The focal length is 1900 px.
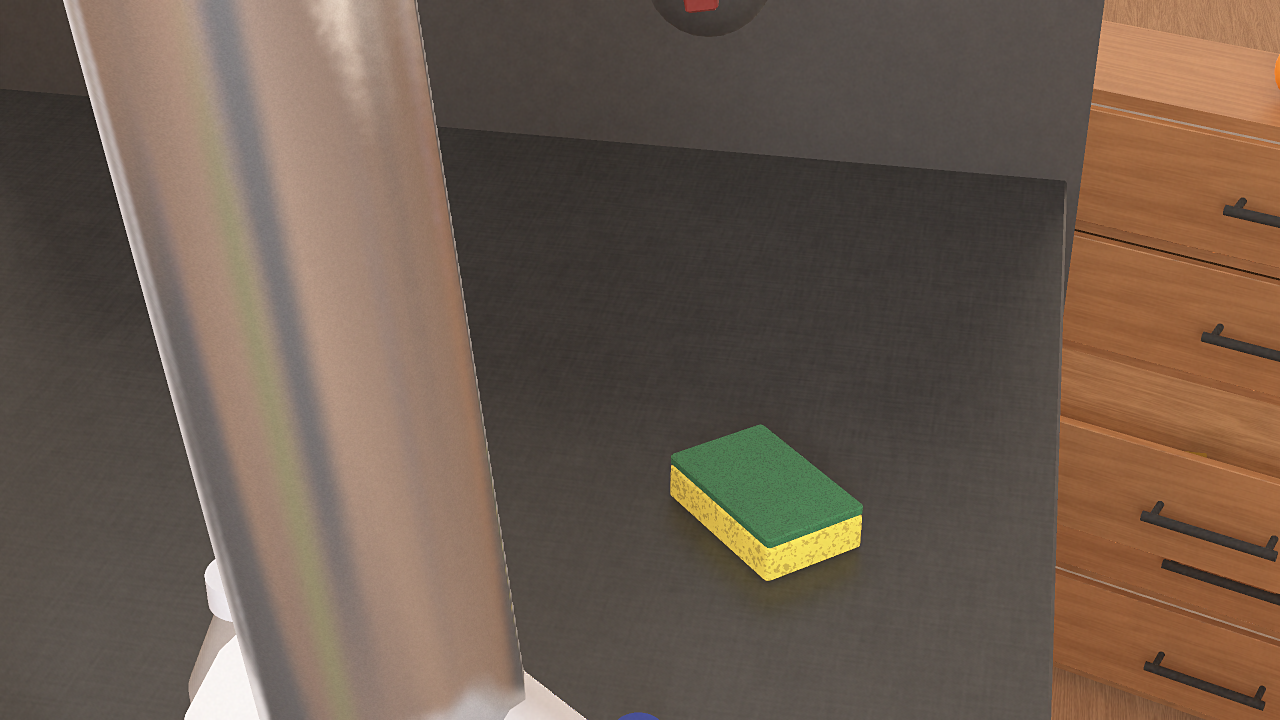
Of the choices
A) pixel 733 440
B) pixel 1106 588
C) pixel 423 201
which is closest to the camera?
pixel 423 201

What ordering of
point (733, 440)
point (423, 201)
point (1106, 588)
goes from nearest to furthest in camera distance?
1. point (423, 201)
2. point (733, 440)
3. point (1106, 588)

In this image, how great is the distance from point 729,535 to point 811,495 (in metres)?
0.050

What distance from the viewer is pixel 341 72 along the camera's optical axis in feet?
1.371

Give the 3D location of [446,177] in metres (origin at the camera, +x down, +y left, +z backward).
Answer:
(-0.139, 0.148, -1.452)

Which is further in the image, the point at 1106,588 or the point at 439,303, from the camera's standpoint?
the point at 1106,588

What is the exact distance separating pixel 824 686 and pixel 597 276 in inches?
17.67

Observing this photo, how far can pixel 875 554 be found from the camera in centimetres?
103.6

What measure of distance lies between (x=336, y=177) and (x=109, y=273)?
3.073ft

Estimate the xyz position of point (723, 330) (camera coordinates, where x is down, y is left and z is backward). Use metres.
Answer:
(-0.019, -0.055, -1.249)

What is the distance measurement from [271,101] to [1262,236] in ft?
5.514

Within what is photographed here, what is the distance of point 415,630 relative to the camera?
0.505m

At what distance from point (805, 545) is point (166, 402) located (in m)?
0.416

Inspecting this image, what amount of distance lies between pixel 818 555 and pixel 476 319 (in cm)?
33.9

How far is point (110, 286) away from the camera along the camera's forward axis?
129.9 cm

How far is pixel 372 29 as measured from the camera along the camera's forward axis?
16.53 inches

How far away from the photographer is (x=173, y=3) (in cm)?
39.9

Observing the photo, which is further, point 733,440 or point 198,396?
point 733,440

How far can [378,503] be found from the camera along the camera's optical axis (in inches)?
18.86

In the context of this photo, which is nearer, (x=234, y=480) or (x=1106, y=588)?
(x=234, y=480)

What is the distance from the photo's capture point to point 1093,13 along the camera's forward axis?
138.1cm

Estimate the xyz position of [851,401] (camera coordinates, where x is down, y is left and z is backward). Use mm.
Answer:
(26, -130, -1172)

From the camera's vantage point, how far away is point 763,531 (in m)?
1.005
